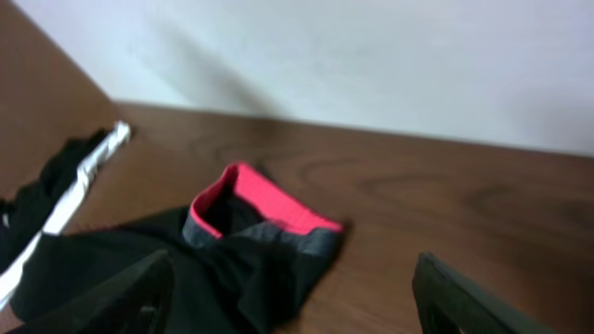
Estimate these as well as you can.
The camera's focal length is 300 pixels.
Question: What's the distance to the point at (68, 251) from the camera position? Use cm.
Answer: Around 51.0 centimeters.

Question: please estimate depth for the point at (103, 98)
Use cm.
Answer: The camera is 96.4 centimeters from the point at (103, 98).

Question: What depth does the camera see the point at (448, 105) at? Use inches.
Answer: The point at (448, 105) sits about 15.3 inches away.

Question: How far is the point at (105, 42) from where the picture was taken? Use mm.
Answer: That's 708 millimeters.

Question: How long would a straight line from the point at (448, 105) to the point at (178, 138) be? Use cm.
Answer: Roughly 55.3 centimeters in a straight line.

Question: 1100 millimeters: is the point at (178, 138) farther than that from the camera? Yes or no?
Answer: No

